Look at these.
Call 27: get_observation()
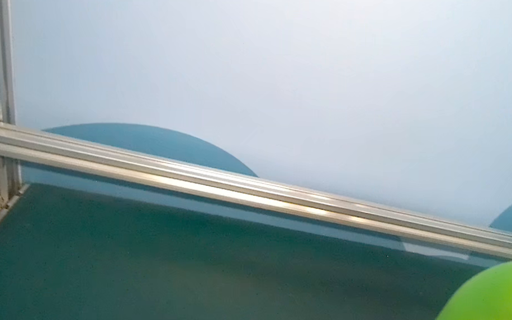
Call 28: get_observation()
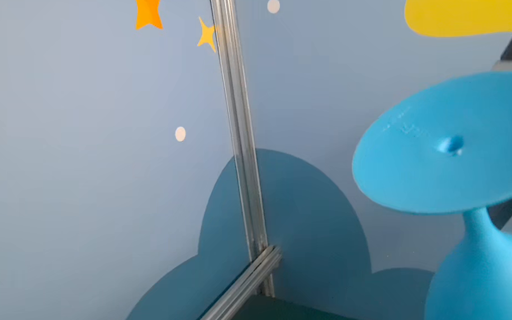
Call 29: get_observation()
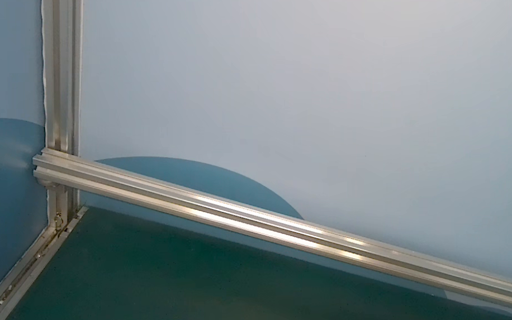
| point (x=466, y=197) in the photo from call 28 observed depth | 4.6 inches |
